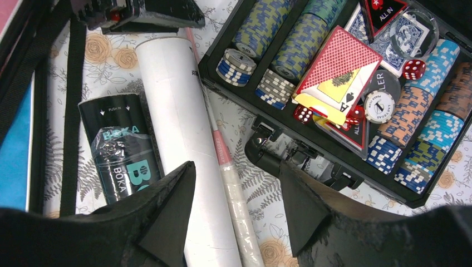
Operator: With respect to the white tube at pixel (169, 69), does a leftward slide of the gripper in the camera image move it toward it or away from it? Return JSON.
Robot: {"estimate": "toward it"}
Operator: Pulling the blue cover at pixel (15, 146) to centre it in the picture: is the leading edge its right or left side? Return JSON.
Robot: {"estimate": "right"}
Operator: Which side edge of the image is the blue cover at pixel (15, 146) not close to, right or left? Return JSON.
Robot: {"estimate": "right"}
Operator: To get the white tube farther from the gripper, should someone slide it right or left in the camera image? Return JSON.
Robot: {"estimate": "left"}
